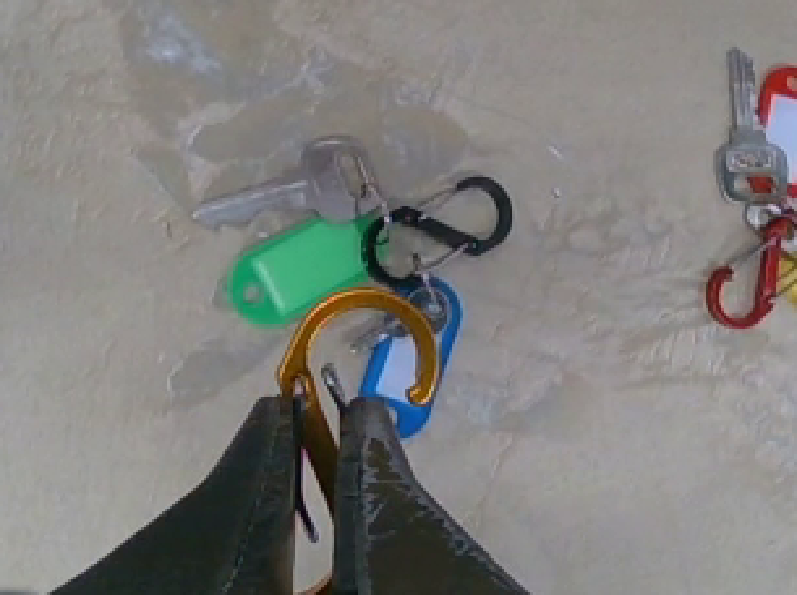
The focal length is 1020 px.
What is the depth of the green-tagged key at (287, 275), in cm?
28.6
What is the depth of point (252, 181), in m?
0.285
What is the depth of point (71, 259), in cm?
26.6
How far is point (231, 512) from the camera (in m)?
0.096
